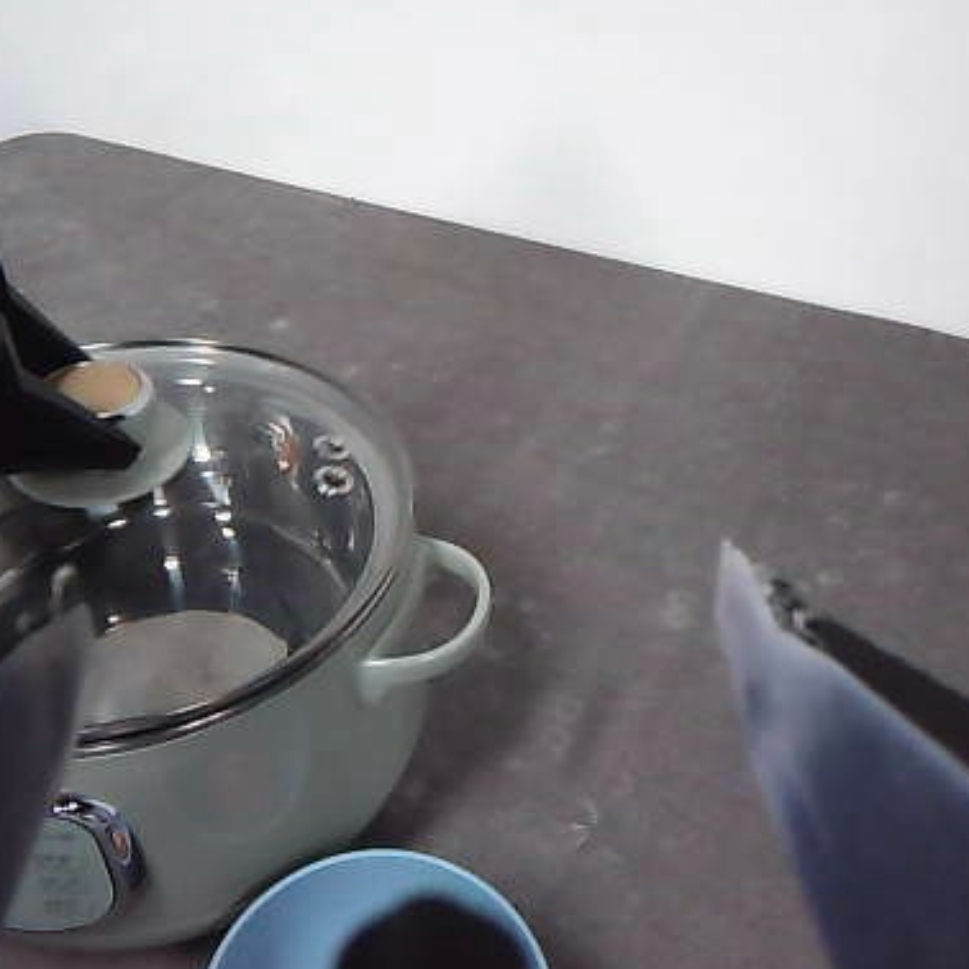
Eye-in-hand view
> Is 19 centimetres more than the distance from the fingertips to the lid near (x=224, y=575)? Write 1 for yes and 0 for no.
0
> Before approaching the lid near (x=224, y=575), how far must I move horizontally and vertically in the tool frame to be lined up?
left: 8.8 centimetres and down: 21.2 centimetres
